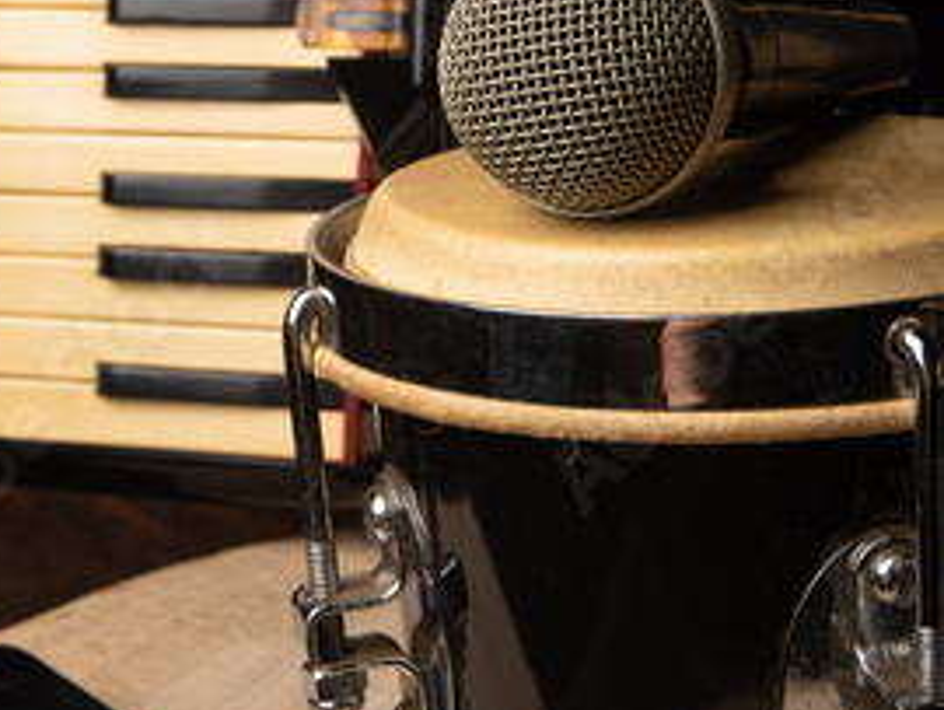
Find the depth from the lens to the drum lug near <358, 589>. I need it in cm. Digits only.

51.2

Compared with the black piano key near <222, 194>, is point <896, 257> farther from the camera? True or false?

False

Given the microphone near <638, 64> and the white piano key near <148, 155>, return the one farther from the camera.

white piano key

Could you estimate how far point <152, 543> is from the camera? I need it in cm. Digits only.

80.4

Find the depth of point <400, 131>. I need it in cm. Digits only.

67.4

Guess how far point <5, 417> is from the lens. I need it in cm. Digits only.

75.5

